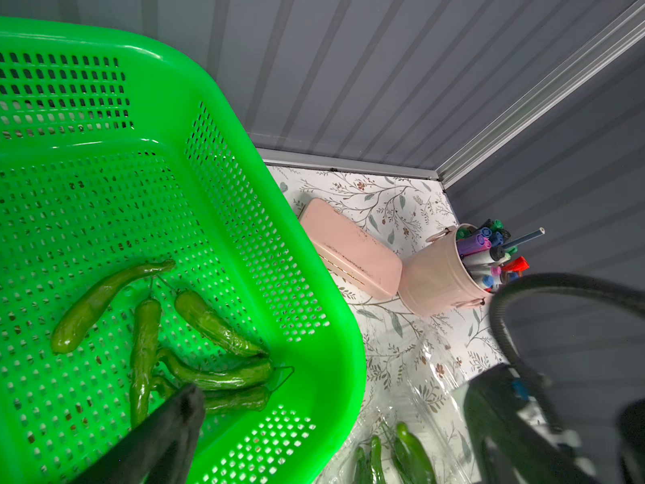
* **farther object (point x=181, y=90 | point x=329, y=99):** Point x=329, y=99.
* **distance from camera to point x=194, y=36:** 0.269 metres.
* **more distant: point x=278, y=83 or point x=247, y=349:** Point x=278, y=83.
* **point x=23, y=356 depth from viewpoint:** 0.206 metres.
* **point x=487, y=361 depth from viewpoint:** 0.440 metres.
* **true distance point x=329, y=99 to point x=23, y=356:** 0.395 metres.
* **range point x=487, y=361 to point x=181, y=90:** 0.554 metres.
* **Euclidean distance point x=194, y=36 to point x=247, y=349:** 0.291 metres.
